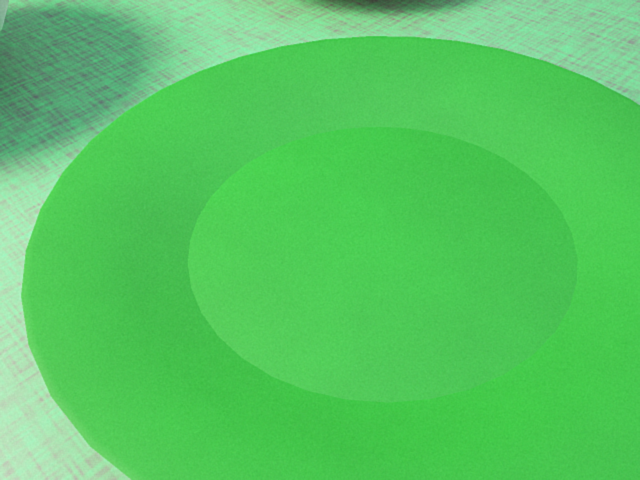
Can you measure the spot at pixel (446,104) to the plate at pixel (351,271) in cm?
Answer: 11.6 centimeters
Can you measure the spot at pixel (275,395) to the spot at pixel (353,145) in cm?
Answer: 13.9 centimeters
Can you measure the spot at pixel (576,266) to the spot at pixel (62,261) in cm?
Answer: 19.2 centimeters
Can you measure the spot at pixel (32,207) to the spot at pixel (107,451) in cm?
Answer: 15.0 centimeters
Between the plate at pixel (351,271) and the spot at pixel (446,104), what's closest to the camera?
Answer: The plate at pixel (351,271)
